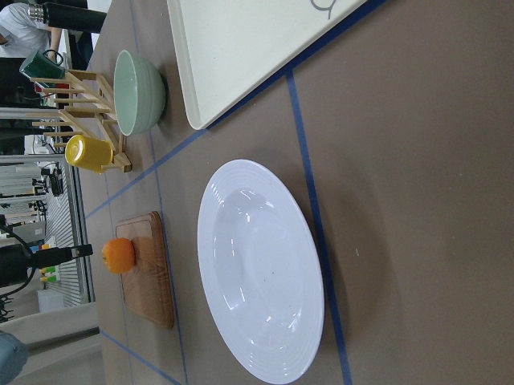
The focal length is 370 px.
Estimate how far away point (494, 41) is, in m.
0.20
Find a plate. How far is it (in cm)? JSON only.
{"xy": [258, 256], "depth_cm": 40.6}
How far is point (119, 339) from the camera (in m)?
1.03
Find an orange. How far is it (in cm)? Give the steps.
Position in the image: (118, 252)
Edges: (116, 238), (121, 273)
Span in the image = sqrt((121 - 116)^2 + (273 - 238)^2) = 35 px
True span ≈ 7.4 cm
Distance = focal length * true span / span in the image = 370 * 7.4 / 35 = 78.2 cm
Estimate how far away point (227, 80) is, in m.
0.43
